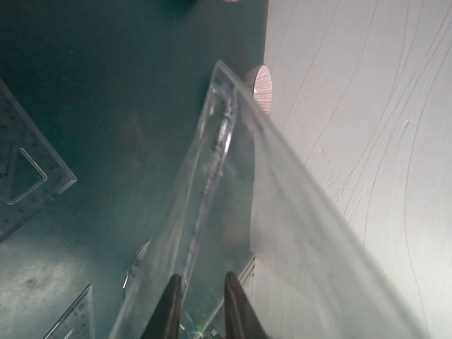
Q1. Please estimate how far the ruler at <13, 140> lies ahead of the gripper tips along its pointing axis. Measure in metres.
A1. 0.070 metres.

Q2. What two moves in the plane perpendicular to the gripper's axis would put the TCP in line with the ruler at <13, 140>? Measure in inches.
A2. Go 5.1 inches left and 1.7 inches up.

